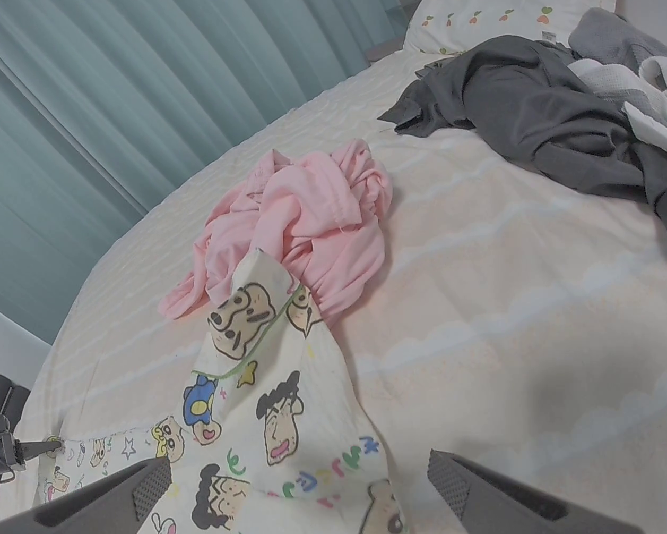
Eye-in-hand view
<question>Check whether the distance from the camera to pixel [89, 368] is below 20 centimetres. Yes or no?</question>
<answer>No.</answer>
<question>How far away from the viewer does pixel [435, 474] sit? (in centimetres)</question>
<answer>Around 8.1 centimetres.</answer>
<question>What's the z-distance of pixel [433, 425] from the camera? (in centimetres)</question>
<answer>Around 12.5 centimetres.</answer>
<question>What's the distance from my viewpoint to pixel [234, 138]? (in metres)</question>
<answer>Around 1.203 metres.</answer>
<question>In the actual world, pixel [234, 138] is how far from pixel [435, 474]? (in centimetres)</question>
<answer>Around 140.0 centimetres.</answer>
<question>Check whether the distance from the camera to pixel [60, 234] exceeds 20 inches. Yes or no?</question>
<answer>Yes.</answer>
